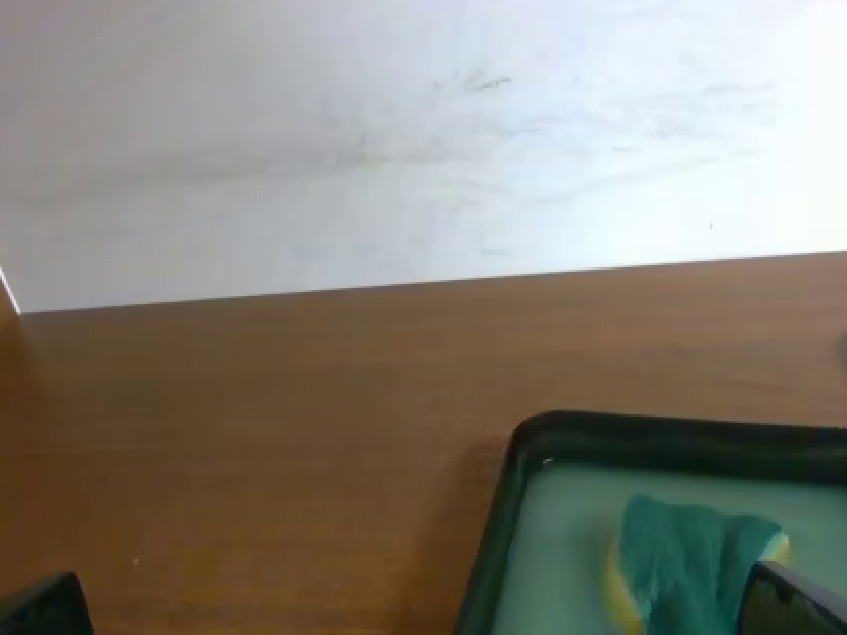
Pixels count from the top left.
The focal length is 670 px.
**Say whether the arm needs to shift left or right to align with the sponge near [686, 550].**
Going by the photo, right.

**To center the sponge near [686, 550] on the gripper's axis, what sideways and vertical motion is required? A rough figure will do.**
It's 11 cm to the right and 12 cm down.

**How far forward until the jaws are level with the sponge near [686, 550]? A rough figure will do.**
Around 14 cm forward.

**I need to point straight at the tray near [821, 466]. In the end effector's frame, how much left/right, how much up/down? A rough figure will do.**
In gripper coordinates, pointing the fingers straight at the tray near [821, 466] calls for a shift of 19 cm to the right and 11 cm down.

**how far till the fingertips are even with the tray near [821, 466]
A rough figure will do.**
Roughly 19 cm.

